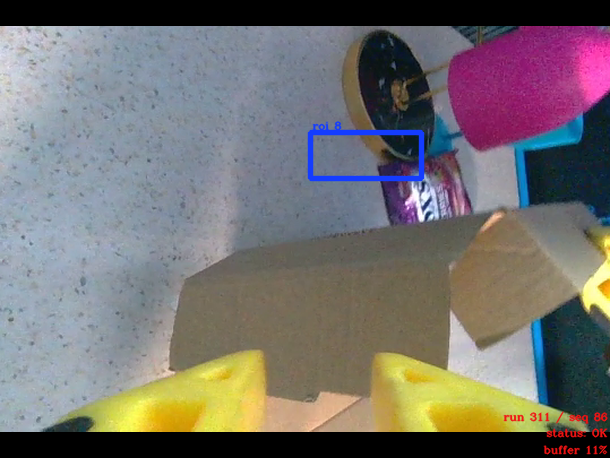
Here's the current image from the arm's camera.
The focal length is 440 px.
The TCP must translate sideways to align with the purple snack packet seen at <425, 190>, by 121mm right.
